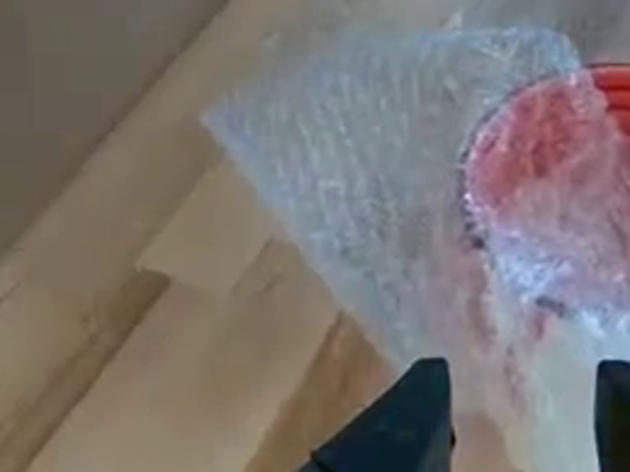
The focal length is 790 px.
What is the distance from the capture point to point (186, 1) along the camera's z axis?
0.398 metres

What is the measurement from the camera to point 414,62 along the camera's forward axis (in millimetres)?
368

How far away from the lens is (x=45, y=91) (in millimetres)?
335

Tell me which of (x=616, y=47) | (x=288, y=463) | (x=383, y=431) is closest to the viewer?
(x=383, y=431)

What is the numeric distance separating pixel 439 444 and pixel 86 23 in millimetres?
303

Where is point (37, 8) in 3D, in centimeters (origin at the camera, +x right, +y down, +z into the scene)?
(-10.0, -8.4, 31.7)

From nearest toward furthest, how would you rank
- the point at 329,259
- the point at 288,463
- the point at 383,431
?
the point at 383,431, the point at 288,463, the point at 329,259

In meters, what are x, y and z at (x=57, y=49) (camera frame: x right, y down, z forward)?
(-0.098, -0.072, 0.333)

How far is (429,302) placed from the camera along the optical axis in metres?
0.287

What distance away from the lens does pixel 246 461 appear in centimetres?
26.9

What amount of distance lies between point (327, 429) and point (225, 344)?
5.3 centimetres

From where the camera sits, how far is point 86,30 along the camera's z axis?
34.4 centimetres

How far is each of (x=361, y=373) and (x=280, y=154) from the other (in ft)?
0.372

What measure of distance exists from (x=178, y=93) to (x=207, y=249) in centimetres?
9.7

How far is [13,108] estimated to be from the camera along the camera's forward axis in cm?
32.4

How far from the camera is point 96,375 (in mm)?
301

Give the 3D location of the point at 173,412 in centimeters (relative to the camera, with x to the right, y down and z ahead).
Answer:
(-4.8, 6.2, 28.6)

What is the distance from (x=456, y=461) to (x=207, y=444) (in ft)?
0.278

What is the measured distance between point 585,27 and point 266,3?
165mm

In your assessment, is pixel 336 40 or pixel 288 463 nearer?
pixel 288 463

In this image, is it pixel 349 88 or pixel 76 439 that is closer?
pixel 76 439

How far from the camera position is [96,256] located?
1.101 ft

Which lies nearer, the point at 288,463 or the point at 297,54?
the point at 288,463
